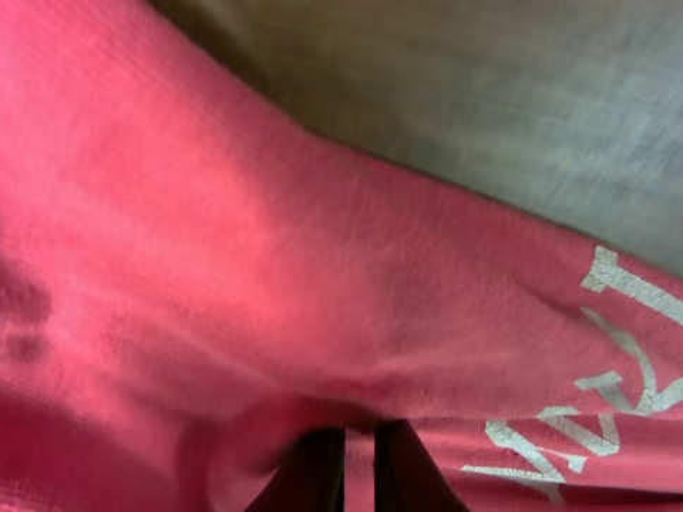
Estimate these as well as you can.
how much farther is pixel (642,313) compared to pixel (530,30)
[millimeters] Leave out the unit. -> 32
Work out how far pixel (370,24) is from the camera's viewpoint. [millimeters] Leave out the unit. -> 62
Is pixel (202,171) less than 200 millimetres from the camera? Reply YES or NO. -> YES
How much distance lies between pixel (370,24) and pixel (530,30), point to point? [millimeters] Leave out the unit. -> 24
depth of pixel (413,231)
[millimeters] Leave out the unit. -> 77
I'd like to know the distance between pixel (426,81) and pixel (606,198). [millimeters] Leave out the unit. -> 43
